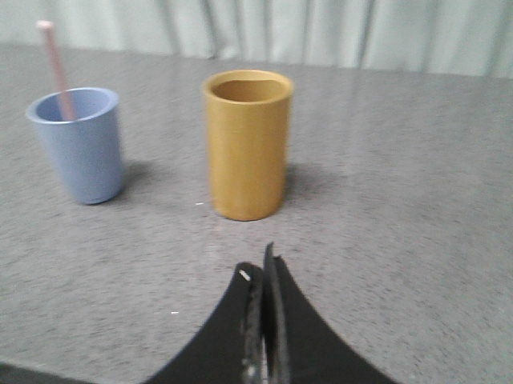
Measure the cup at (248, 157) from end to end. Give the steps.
Actual size ≈ 15.0 cm
Endpoints: (248, 70), (248, 220)
Size in the image = 220 − 70 = 150 px
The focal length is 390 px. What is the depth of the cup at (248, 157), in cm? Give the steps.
Distance from the camera = focal length × actual size ÷ size in the image = 390 × 15.0 ÷ 150 = 39.0 cm
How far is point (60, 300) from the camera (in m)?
0.327
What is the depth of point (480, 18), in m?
0.648
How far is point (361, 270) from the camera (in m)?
0.350
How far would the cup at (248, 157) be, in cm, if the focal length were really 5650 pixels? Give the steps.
Distance from the camera = focal length × actual size ÷ size in the image = 5650 × 15.0 ÷ 150 = 565.0 cm
